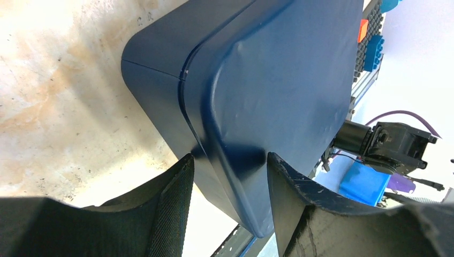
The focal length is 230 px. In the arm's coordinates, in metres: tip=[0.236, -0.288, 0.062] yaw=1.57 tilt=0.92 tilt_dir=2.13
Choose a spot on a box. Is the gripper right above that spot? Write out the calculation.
Box: pixel (267, 75)
Going straight down, the gripper lands at: (230, 158)
Error right in the image: about 0.003 m
Error up in the image: about 0.056 m
Image right, in the arm's axes = (cos(yaw), sin(yaw)) = (cos(1.57), sin(1.57)) = (0.001, 1.000)
Image up, in the arm's axes = (-sin(yaw), cos(yaw)) = (-1.000, 0.001)
Move = error right * image right + error up * image up = 0.003 * (0.001, 1.000) + 0.056 * (-1.000, 0.001) = (-0.056, 0.003) m
New position = tip + move = (0.236, -0.288) + (-0.056, 0.003) = (0.180, -0.285) m
Distance to move = sqrt((-0.056)^2 + 0.003^2) = 0.056 m
Lined up (within 0.02 m)? 0.056 >= 0.02, so no
